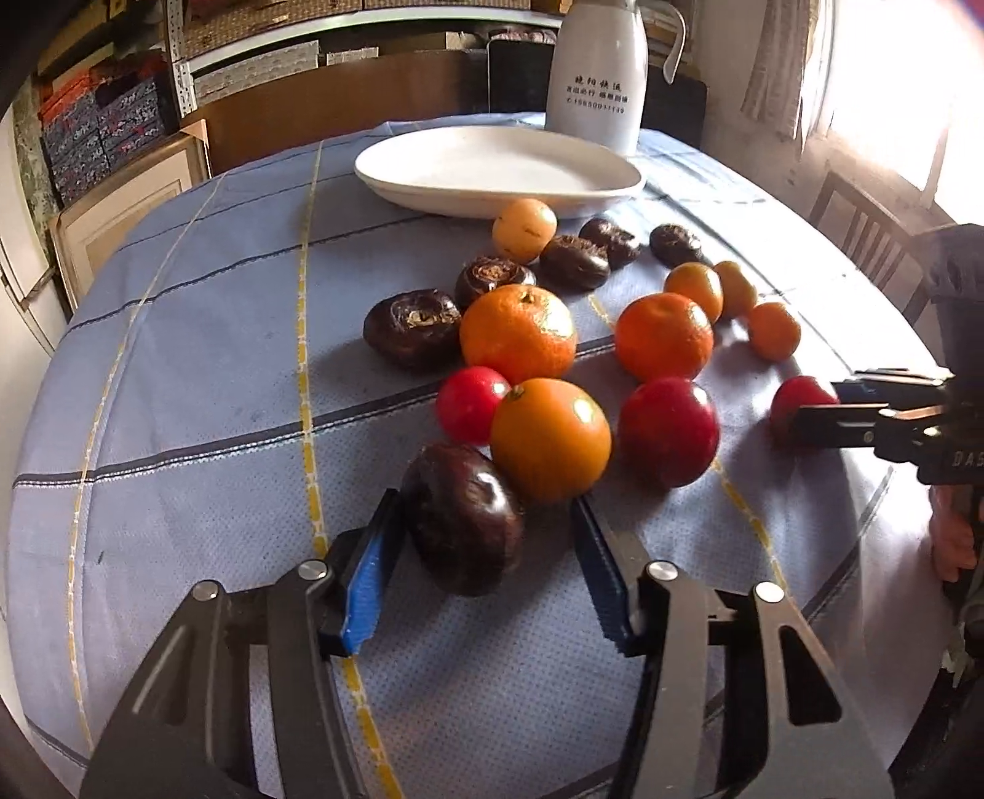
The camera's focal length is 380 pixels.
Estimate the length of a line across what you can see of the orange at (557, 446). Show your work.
True span ≈ 3.6 cm
Endpoints: (506, 395), (593, 483)
Apparent span = √((593 - 506)² + (483 - 395)²) = 124 px
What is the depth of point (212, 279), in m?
0.219
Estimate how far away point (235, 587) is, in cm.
10.3
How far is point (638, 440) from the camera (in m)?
0.126
